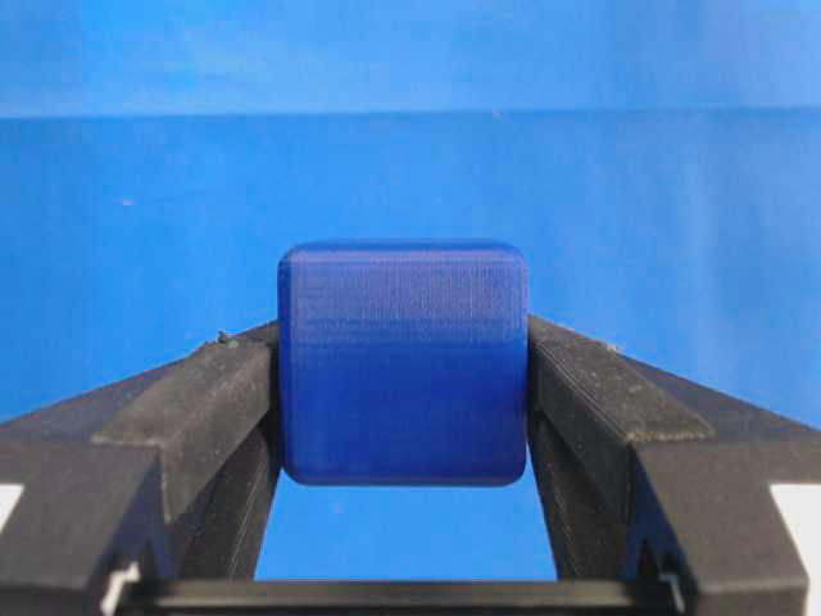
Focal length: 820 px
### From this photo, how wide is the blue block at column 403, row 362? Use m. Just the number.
0.042

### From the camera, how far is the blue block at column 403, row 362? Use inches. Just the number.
5.4

